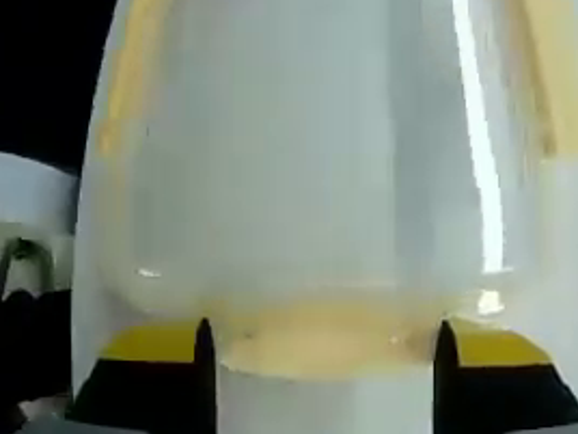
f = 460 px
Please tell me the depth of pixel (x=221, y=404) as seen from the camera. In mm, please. 195 millimeters from the camera.
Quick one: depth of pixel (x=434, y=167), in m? It's 0.18 meters away.
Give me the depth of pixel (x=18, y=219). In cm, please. Estimated at 31 centimeters.
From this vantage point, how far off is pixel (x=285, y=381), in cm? The camera is 19 centimeters from pixel (x=285, y=381).
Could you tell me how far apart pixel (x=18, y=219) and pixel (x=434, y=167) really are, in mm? That's roughly 300 millimeters.
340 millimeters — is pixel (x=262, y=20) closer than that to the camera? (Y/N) Y
